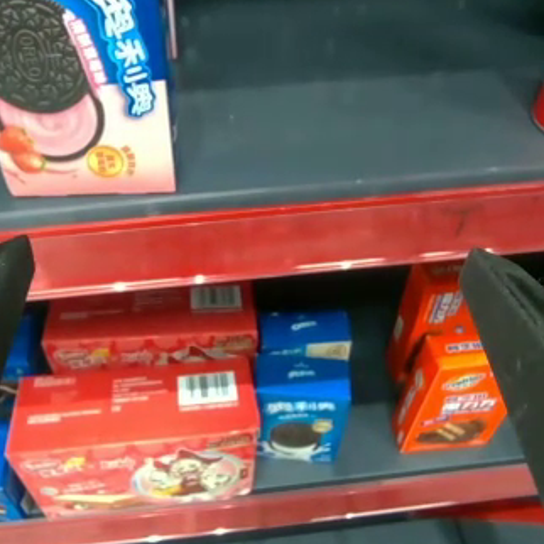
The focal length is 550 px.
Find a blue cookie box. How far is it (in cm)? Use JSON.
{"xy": [306, 335], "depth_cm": 60.8}
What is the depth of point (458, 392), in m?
0.572
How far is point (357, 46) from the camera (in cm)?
42.7
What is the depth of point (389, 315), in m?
0.759
